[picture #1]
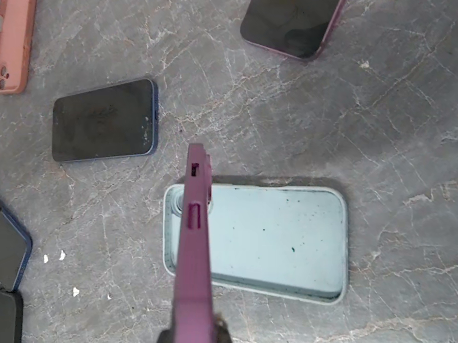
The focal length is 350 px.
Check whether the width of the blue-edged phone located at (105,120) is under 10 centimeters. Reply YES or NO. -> YES
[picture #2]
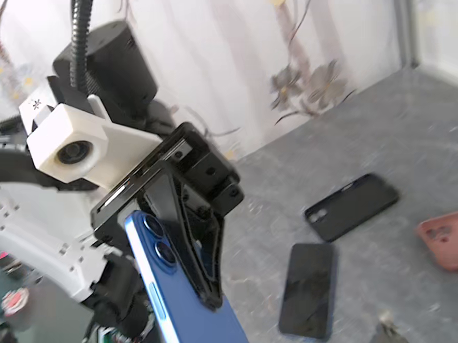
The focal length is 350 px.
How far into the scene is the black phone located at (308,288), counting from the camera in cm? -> 53.3
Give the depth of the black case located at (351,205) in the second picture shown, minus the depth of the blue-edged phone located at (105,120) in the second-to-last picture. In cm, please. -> 24.7
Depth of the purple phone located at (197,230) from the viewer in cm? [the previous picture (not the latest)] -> 9.2
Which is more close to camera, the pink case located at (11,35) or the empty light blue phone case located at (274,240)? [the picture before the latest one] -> empty light blue phone case
